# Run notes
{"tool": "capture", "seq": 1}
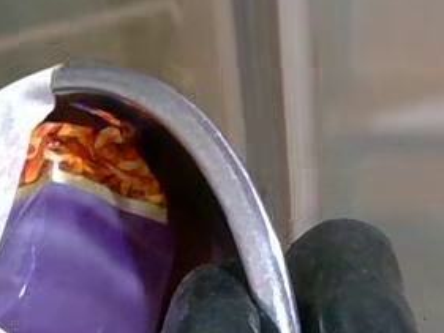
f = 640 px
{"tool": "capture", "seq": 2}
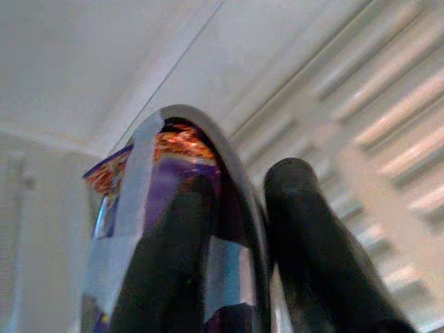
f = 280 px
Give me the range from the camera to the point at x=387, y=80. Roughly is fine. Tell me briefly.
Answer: Depth: 21 cm.
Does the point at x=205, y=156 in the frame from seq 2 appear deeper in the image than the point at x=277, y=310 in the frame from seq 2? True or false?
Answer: true
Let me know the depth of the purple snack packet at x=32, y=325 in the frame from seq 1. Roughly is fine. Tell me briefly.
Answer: Somewhere near 10 cm.
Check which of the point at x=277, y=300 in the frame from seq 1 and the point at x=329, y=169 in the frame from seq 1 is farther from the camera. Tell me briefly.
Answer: The point at x=329, y=169 in the frame from seq 1, by depth.
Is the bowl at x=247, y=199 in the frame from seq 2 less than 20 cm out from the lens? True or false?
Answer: true
